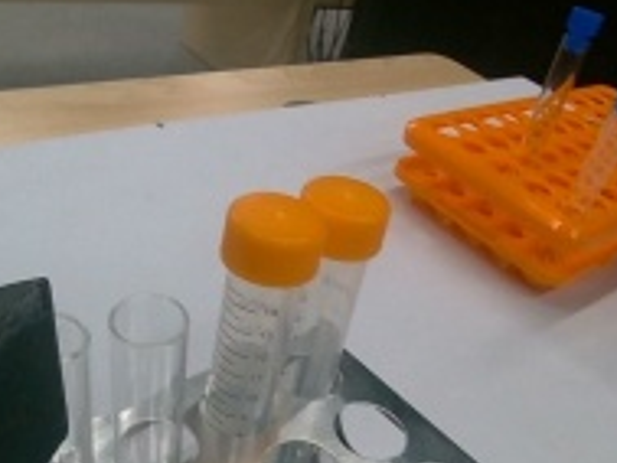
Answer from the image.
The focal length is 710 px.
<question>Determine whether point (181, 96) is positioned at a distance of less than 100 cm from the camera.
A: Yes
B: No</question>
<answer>A</answer>
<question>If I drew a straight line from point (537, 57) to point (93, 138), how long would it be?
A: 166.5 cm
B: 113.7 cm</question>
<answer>B</answer>
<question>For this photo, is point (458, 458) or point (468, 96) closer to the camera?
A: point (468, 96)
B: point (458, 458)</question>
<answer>B</answer>
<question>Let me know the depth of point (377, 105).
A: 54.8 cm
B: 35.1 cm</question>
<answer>A</answer>
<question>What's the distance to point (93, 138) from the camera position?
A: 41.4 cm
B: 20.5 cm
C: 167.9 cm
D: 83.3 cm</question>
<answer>A</answer>
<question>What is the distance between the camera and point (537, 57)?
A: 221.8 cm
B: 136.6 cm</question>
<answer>B</answer>
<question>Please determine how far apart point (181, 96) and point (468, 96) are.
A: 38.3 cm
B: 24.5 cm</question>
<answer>B</answer>
